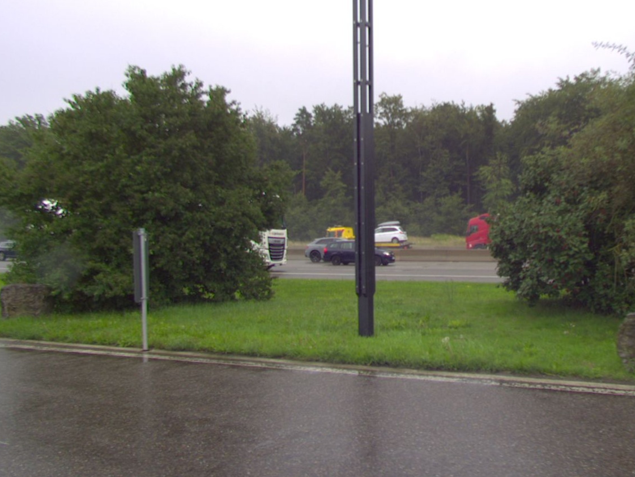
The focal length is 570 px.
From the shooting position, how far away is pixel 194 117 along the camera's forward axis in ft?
43.7

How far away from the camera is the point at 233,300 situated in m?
14.0

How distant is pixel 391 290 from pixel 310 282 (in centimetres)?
394

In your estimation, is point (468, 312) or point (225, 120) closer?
point (468, 312)

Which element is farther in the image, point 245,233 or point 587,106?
point 245,233

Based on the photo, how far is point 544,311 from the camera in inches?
391

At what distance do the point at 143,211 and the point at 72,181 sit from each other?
4.78ft

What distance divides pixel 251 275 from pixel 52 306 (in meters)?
4.12

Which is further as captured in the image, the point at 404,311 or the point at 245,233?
the point at 245,233

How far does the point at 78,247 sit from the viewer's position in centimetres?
1244

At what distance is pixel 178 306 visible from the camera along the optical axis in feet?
43.6

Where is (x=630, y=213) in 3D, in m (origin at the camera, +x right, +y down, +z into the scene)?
(5.04, -0.39, 8.54)

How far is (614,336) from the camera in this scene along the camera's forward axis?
742 cm

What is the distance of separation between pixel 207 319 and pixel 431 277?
14025 mm

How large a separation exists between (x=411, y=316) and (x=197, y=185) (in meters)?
5.60

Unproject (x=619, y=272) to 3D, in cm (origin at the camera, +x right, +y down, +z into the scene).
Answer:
(452, 50, 795)

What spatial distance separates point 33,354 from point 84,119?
4552 mm

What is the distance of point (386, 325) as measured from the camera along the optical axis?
9.50 metres

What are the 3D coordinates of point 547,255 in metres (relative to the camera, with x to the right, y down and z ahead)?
(4.15, 0.31, 9.77)

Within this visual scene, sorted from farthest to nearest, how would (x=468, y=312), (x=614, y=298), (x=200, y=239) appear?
(x=200, y=239) > (x=468, y=312) > (x=614, y=298)

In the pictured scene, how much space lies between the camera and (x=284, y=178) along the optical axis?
597 inches

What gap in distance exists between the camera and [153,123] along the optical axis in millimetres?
12843

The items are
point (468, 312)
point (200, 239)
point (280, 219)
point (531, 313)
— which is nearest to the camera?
point (531, 313)
